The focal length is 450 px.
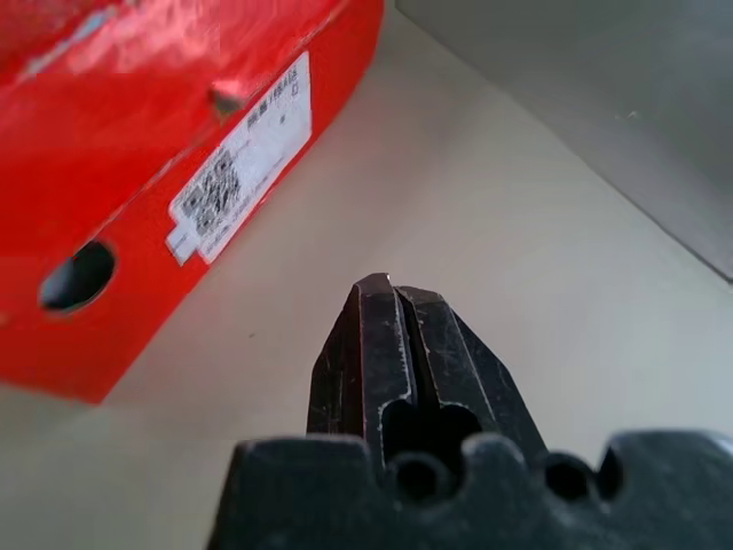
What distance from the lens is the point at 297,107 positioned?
15.5cm

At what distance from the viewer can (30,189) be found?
3.38 inches

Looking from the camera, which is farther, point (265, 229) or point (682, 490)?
point (265, 229)

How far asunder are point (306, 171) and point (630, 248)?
13.6 centimetres

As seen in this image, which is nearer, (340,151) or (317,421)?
(317,421)

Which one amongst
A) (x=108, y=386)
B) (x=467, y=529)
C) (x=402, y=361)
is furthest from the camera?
(x=108, y=386)

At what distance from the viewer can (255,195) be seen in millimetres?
160

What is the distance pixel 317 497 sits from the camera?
1.87 inches

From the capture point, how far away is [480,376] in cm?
6.8

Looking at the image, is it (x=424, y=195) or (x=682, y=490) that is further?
(x=424, y=195)

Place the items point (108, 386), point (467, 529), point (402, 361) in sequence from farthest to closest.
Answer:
point (108, 386) > point (402, 361) > point (467, 529)

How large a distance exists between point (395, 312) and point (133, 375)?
11.4cm

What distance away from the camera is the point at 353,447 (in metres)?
0.05

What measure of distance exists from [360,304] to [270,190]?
0.10 m

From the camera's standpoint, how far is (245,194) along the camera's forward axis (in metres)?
0.15

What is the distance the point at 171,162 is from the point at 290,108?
2.15 inches

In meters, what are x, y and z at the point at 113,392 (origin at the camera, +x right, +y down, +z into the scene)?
(-0.082, 0.040, 0.150)

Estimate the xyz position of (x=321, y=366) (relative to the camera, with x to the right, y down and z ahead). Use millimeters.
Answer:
(-7, 16, 80)

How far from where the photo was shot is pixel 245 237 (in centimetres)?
15.9

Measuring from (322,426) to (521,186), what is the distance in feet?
0.51

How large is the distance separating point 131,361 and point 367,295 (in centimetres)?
11.2

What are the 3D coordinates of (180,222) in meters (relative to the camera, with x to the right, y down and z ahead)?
(-0.054, -0.015, 0.136)

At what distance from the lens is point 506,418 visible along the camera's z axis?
6.2 cm
